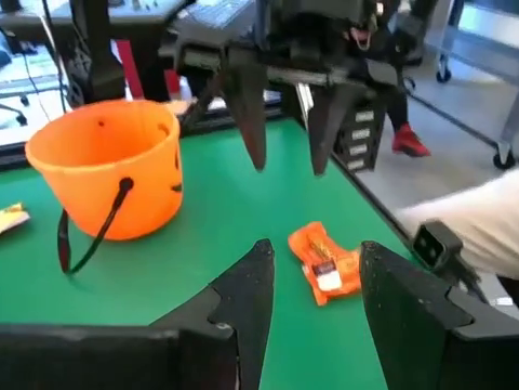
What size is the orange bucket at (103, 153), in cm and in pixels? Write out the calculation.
Real span ≈ 19.5 cm
Edge pixels: (100, 102), (108, 239)
Apparent span = √((108 - 100)² + (239 - 102)²) = 137 px
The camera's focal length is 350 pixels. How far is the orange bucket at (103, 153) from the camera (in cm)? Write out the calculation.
Distance from the camera = focal length · real span / apparent span = 350 · 19.5 / 137 = 49.8 cm
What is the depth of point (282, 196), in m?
0.541
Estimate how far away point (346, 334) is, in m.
0.365
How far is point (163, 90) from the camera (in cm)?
102.0
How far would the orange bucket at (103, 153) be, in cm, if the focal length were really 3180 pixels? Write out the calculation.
Distance from the camera = focal length · real span / apparent span = 3180 · 19.5 / 137 = 452.6 cm
